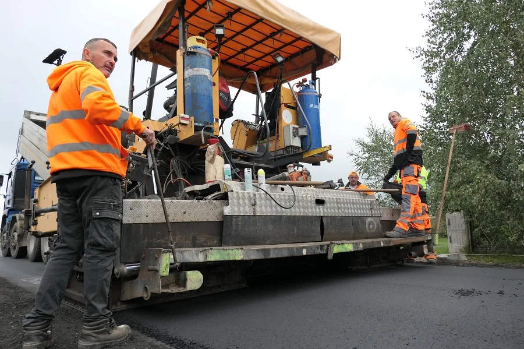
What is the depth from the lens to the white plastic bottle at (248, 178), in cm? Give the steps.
Edge pixels: (248, 167), (248, 191)
True span across the line of sight ≈ 20.4 cm
Span in the image = 191 − 167 = 24 px
Focal length ≈ 390 px
Distance = focal length × true span / span in the image = 390 × 20.4 / 24 = 331.5 cm
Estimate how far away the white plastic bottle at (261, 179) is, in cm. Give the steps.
Edge pixels: (260, 168), (262, 189)
True span across the line of sight ≈ 18.5 cm
Span in the image = √((262 − 260)² + (189 − 168)²) = 21 px
Distance = focal length × true span / span in the image = 390 × 18.5 / 21 = 343.6 cm
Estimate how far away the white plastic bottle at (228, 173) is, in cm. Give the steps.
Edge pixels: (227, 163), (228, 180)
True span across the line of sight ≈ 16.5 cm
Span in the image = √((228 − 227)² + (180 − 163)²) = 17 px
Distance = focal length × true span / span in the image = 390 × 16.5 / 17 = 378.5 cm
